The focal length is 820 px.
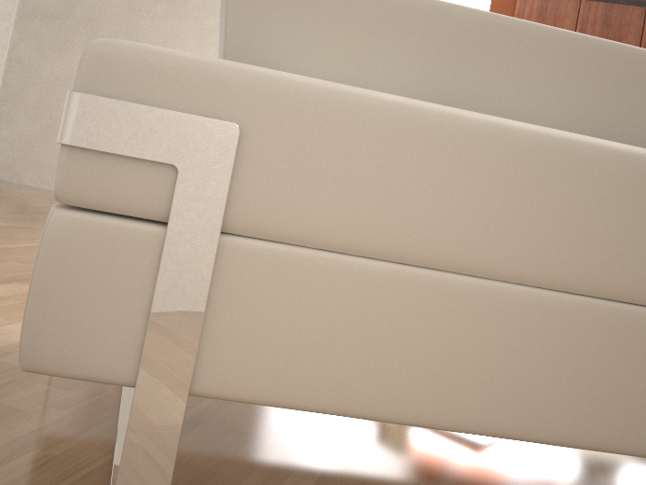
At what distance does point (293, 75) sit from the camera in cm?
97

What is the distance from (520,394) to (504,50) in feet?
1.53

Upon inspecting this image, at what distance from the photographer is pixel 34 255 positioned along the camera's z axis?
293 centimetres

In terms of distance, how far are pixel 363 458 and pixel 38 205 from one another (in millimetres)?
3681

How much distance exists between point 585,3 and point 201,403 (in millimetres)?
7363

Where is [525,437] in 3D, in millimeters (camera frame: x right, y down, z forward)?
(250, 238, 1067)

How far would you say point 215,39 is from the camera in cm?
562

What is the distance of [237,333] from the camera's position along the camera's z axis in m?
0.98

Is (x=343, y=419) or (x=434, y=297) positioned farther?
(x=343, y=419)

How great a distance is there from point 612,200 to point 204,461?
2.37 ft

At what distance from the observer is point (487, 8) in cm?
871

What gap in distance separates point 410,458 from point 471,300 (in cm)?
59

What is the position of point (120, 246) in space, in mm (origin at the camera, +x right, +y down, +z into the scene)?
(-230, 4, 936)

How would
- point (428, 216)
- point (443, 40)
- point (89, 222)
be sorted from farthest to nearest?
point (443, 40) > point (428, 216) > point (89, 222)

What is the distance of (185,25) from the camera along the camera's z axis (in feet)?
18.6

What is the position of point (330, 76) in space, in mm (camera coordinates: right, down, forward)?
(11, -230, 1113)

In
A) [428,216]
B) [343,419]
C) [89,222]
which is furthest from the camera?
[343,419]

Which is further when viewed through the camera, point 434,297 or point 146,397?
point 434,297

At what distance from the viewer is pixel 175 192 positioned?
936 mm

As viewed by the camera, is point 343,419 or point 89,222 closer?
point 89,222

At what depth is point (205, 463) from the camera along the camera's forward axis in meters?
1.31

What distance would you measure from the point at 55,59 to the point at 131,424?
5476 mm

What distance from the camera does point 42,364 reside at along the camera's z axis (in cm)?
94
